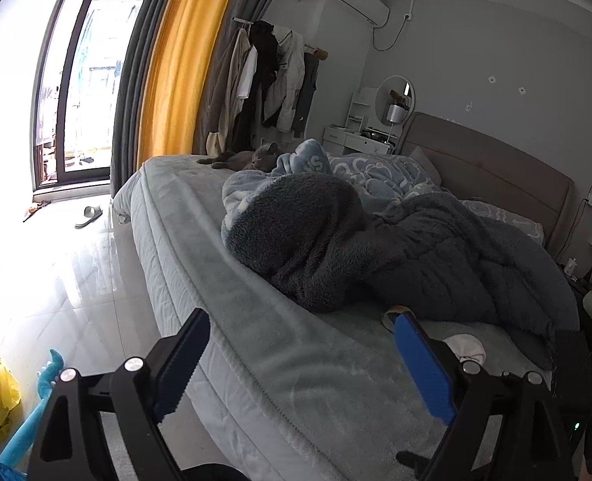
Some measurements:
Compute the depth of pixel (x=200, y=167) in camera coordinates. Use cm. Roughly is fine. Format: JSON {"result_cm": 91}
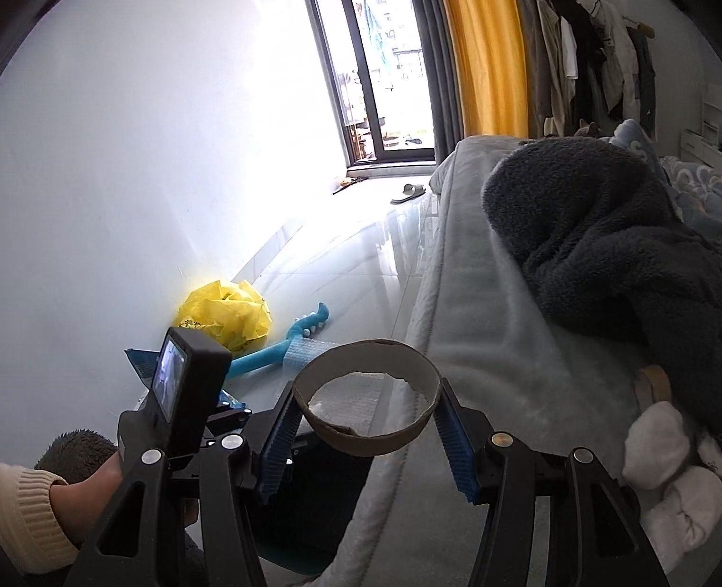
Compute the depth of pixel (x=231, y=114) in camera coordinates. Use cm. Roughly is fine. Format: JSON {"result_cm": 103}
